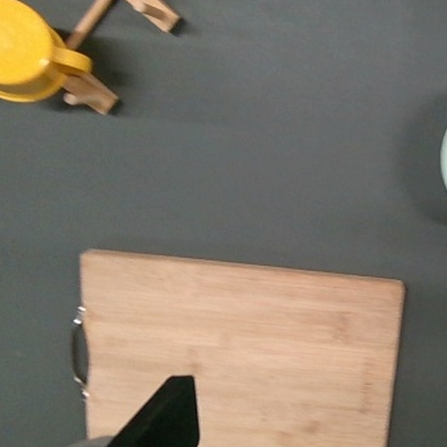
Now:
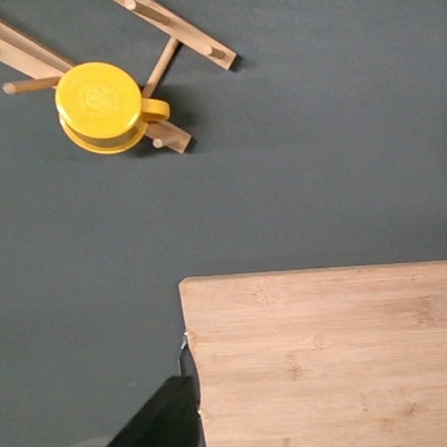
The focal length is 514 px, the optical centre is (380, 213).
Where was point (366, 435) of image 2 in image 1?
[261, 446]
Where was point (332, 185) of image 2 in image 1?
[263, 177]
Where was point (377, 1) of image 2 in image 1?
out of view
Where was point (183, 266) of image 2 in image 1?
[88, 236]
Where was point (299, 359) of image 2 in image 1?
[201, 355]
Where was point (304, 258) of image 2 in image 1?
[222, 250]
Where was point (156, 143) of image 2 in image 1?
[68, 99]
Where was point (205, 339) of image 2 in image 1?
[102, 318]
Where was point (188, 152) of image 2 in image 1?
[111, 114]
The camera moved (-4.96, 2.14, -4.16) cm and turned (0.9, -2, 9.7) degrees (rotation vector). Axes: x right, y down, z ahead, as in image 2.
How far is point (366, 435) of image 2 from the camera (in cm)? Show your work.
In image 1: (261, 446)
Lens distortion: small
Corrected for the turn = (261, 446) rotated by (-0.9, 2, -9.7) degrees = (320, 470)
Parallax in x = 320 - 366 = -46 px
Pixels from centre = 320 - 380 = -60 px
Depth = (focal length * move right - pixels from centre * move ahead) / parallax = (514 * (-4.96) - (-60) * (-4.16)) / (-46) = (-2549.44 - 249.6) / (-46) = -2799.04 / (-46) = 60.8 cm
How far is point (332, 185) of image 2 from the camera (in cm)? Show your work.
In image 1: (263, 177)
Lens distortion: small
Corrected for the turn = (263, 177) rotated by (-0.9, 2, -9.7) degrees = (278, 204)
Parallax in x = 278 - 332 = -54 px
Pixels from centre = 278 - 380 = -102 px
Depth = (focal length * move right - pixels from centre * move ahead) / parallax = (514 * (-4.96) - (-102) * (-4.16)) / (-54) = (-2549.44 - 424.32) / (-54) = -2973.76 / (-54) = 55.1 cm
